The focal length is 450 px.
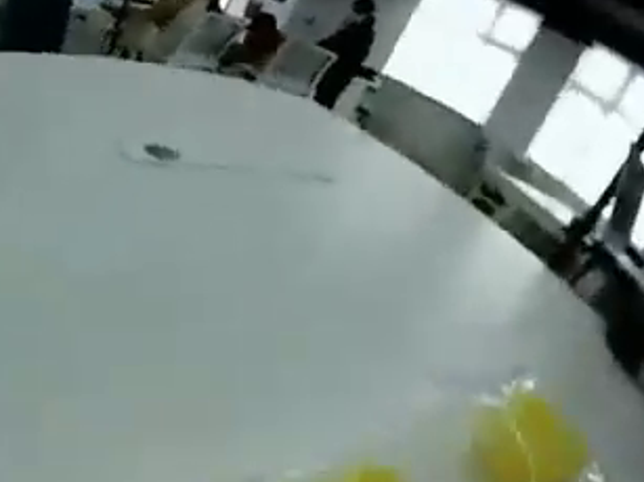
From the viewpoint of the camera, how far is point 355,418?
231 mm

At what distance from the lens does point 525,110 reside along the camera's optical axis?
414.0 centimetres

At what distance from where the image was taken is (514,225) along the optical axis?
6.890 ft

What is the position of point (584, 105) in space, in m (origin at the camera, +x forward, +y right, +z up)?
(3.737, 2.608, 1.471)

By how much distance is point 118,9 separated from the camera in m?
2.657

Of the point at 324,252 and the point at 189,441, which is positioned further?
the point at 324,252

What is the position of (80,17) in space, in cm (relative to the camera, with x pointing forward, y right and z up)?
(224.9, -141.5, 150.4)

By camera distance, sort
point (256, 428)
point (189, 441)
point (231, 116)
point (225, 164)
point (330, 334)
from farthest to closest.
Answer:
1. point (231, 116)
2. point (225, 164)
3. point (330, 334)
4. point (256, 428)
5. point (189, 441)

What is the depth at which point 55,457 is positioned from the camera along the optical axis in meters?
0.135

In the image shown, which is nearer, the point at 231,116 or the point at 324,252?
the point at 324,252

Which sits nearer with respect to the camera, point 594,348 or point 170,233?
point 170,233

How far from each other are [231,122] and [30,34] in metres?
2.018

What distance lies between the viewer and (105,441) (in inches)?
6.03

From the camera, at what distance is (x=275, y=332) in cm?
26.7

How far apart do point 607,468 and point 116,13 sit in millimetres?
3523

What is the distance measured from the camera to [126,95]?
58.0 centimetres

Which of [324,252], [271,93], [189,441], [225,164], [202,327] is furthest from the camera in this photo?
[271,93]

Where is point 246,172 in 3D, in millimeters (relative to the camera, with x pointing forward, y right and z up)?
(482, -81, 76)

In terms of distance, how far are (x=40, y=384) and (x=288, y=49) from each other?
276.1 centimetres

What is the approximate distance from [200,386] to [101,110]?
1.423 feet

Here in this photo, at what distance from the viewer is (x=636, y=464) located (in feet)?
1.112

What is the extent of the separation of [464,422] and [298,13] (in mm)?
6632

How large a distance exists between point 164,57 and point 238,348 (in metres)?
2.442
